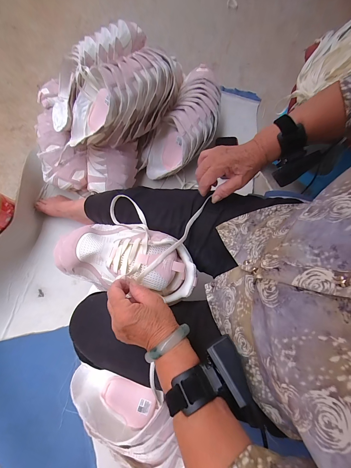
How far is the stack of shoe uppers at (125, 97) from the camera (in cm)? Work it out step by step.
Endpoints: (72, 118), (183, 78)
Real size ≈ 32.3 cm
Size in pixels = √((183 − 72)² + (118 − 78)²) = 118 px
Focal length ≈ 230 px
Depth = focal length × real size / size in pixels = 230 × 32.3 / 118 = 63.0 cm
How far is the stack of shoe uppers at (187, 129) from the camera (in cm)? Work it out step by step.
Endpoints: (210, 69), (149, 179)
Real size ≈ 42.3 cm
Size in pixels = √((210 − 149)² + (179 − 69)²) = 126 px
Depth = focal length × real size / size in pixels = 230 × 42.3 / 126 = 77.2 cm
